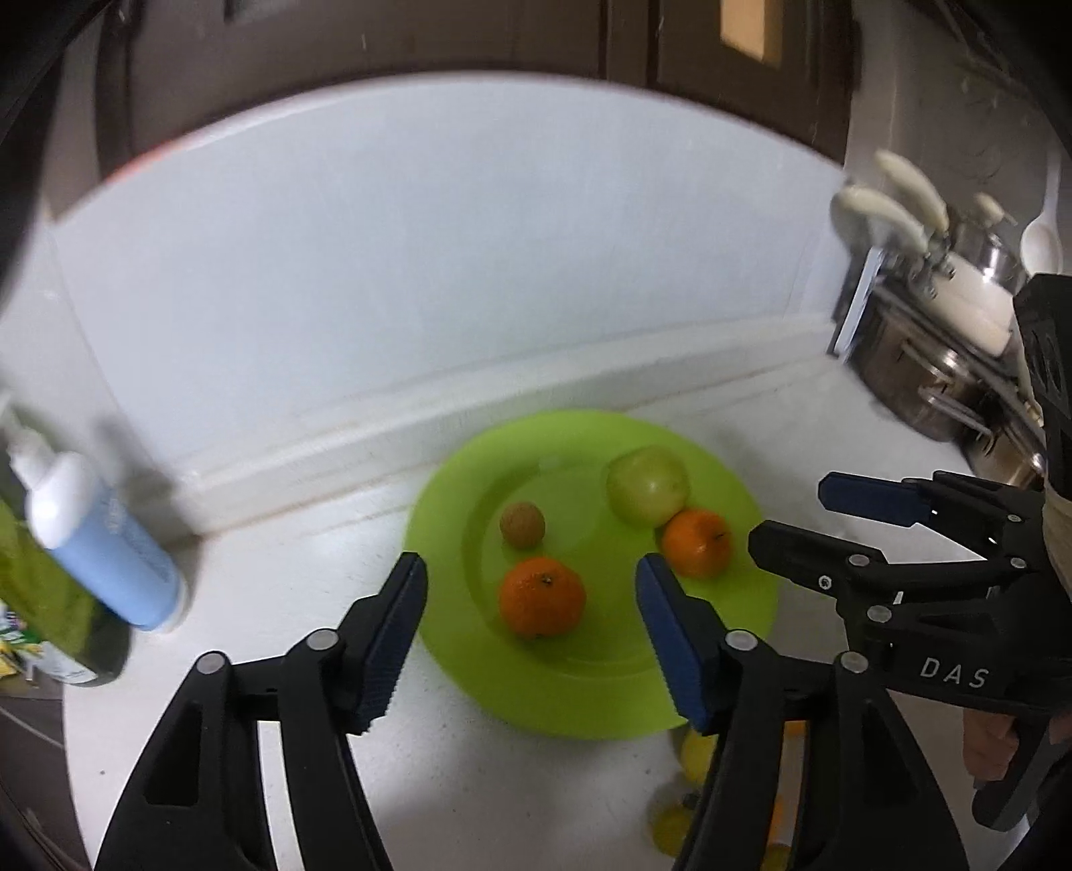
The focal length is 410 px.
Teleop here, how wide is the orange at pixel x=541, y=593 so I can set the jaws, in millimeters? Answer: Around 41 millimeters.
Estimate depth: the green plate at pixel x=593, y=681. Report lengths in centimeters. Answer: Around 17.3 centimeters.
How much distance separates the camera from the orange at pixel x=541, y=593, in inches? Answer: Around 7.0 inches.
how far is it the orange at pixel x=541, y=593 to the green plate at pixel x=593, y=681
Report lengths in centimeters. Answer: Around 5.2 centimeters.
